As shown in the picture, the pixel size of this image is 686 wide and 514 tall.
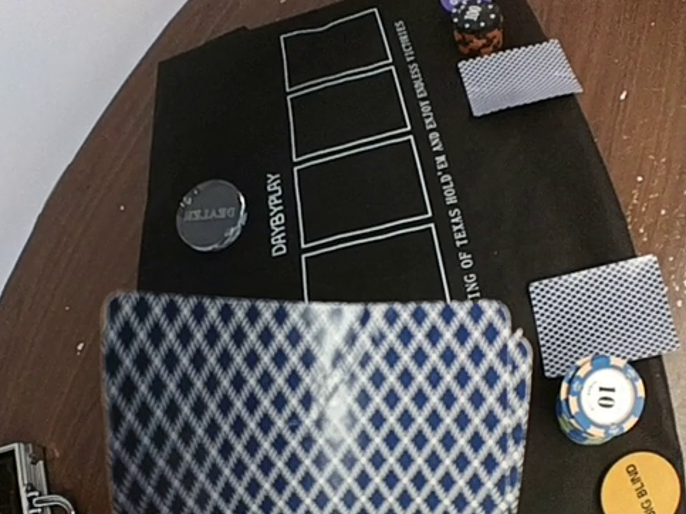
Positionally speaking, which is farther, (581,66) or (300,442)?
(581,66)

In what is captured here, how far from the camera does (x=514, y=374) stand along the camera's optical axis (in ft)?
0.203

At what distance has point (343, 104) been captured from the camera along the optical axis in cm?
38.2

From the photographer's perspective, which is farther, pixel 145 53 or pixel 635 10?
pixel 145 53

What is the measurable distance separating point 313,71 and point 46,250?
333mm

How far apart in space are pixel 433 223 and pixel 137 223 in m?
0.267

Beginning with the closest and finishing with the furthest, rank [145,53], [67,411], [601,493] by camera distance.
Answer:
[601,493] < [67,411] < [145,53]

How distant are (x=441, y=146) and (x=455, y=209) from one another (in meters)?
0.053

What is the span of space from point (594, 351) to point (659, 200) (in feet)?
0.399

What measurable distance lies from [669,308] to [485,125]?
183 millimetres

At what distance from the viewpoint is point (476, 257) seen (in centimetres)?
30.2

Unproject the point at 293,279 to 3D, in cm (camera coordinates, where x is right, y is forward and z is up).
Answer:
(-3.5, 33.6, -1.5)

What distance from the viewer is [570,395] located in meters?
0.208

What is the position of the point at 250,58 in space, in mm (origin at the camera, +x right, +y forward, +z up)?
(-88, 429, 192)

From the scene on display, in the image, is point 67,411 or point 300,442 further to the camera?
point 67,411

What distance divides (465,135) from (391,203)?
7.7cm

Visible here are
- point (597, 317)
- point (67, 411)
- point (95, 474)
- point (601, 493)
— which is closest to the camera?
point (601, 493)

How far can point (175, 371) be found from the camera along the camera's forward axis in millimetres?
57

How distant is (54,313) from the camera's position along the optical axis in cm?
40.9

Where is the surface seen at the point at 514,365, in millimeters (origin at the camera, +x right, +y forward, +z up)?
(24, 62, -15)

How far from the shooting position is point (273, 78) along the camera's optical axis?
41.3 cm

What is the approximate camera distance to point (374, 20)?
408 mm

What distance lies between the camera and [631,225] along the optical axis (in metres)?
0.279
